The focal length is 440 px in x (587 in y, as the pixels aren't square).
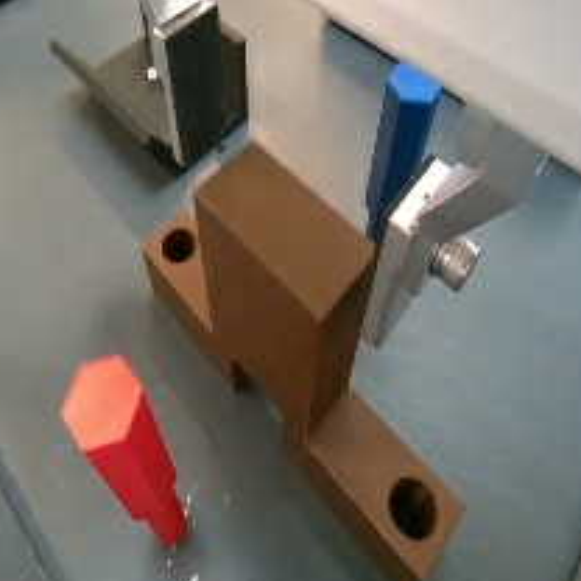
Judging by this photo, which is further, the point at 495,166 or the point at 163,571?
the point at 163,571

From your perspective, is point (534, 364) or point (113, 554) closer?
point (113, 554)

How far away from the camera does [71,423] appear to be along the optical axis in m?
0.115

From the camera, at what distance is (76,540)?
7.59 inches

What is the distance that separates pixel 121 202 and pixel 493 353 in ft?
0.789

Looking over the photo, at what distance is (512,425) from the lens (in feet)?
0.748

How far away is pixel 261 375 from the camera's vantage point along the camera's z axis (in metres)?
0.189

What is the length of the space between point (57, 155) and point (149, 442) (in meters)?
0.246

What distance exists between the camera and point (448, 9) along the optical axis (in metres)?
0.067

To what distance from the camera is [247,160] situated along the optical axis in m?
0.163

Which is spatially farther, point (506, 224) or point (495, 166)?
point (506, 224)

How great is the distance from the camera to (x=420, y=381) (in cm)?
23.8

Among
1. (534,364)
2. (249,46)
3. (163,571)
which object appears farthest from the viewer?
(249,46)

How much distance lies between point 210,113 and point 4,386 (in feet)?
0.547

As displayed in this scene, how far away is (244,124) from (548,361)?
0.754 ft

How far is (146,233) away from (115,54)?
5.83 inches

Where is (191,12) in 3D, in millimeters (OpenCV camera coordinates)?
(-33, -69, 144)

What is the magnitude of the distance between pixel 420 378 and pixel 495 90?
0.186m

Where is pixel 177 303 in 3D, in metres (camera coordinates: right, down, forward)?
(-0.061, 0.005, 0.232)

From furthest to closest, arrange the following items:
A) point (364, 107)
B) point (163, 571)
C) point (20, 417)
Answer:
point (364, 107)
point (20, 417)
point (163, 571)

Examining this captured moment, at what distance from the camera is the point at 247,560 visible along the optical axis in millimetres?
193

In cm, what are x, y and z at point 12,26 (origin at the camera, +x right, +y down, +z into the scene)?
(-25.5, -18.2, 38.4)

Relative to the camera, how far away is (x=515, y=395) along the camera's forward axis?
236 millimetres
